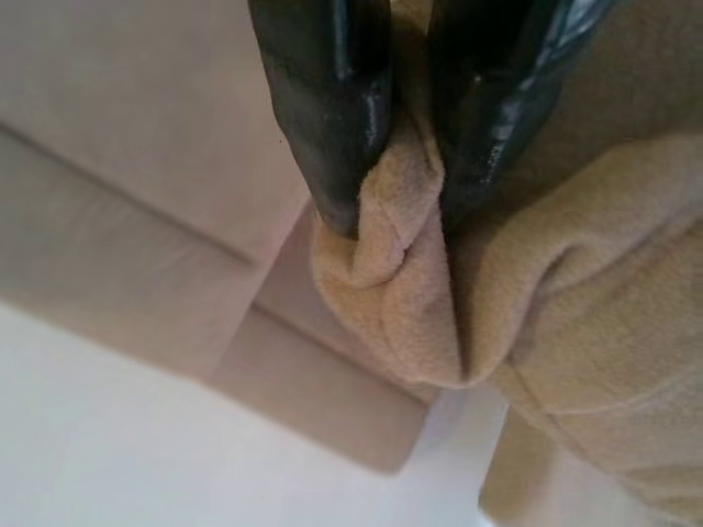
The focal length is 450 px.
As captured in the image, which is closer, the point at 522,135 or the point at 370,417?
the point at 522,135

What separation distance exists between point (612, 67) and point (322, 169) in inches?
2.40

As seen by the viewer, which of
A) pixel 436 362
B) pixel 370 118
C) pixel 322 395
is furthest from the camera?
pixel 322 395

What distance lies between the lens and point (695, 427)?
3.96 inches

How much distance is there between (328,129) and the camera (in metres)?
0.06

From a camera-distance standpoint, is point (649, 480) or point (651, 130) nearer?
point (651, 130)

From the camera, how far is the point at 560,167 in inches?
3.26

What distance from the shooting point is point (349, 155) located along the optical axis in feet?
0.22

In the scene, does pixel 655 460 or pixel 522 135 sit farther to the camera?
pixel 655 460

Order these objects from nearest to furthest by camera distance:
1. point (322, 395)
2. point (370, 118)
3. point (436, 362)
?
point (370, 118) < point (436, 362) < point (322, 395)

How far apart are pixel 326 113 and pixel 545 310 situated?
5.9 centimetres

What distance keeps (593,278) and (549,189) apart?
19 millimetres

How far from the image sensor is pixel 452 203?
0.08 m

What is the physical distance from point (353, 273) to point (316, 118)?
31 mm

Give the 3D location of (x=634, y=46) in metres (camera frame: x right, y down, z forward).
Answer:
(0.054, -0.040, 0.084)

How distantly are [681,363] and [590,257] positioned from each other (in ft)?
0.11

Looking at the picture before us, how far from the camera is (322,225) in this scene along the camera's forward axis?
91mm

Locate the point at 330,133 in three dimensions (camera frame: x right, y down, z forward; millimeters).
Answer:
(-3, -18, 63)

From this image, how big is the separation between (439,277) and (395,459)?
3.043ft

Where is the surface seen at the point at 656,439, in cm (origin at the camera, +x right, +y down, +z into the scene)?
(7.2, 4.3, 10.4)

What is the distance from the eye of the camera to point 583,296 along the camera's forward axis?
86mm

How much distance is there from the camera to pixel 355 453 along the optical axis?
2.910 feet

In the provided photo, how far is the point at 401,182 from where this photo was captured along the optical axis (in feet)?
0.21
